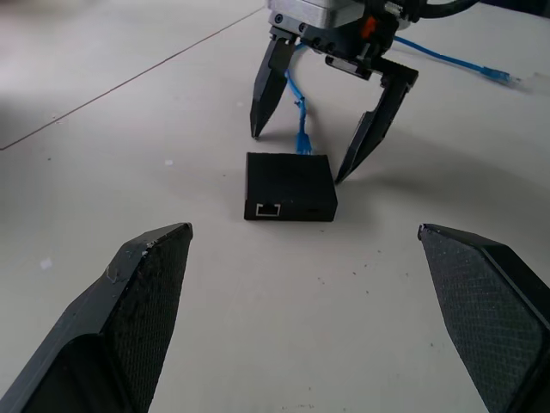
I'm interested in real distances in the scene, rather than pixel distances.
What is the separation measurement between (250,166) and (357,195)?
74 millimetres

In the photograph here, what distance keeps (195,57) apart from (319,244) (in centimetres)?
26.4

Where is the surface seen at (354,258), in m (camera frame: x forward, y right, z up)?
(0.196, 0.046, -0.029)

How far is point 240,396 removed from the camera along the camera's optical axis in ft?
0.46

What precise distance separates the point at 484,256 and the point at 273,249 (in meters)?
0.13

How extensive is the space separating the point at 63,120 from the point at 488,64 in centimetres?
45.4

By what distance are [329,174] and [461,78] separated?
25.2cm

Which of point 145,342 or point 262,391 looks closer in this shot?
point 145,342

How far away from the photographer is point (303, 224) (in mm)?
211

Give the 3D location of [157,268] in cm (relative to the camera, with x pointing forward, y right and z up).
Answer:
(7.6, -2.6, -1.3)

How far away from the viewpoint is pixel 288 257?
193 millimetres

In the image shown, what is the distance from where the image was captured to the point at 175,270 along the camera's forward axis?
8.9 cm

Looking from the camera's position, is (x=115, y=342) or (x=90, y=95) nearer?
(x=115, y=342)

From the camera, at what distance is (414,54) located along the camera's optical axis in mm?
396

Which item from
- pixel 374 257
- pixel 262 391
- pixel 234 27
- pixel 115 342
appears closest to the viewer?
pixel 115 342

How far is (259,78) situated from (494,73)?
286 mm

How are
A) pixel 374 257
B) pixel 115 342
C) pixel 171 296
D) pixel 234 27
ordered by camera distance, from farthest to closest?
pixel 234 27 > pixel 374 257 > pixel 171 296 > pixel 115 342

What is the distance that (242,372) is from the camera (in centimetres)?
14.7

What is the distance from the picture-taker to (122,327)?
0.06m

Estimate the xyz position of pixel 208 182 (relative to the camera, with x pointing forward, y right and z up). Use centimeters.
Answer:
(22.9, -4.5, 1.7)

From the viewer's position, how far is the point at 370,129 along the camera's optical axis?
0.22 m

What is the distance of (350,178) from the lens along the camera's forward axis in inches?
9.48

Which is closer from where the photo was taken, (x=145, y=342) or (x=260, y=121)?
(x=145, y=342)
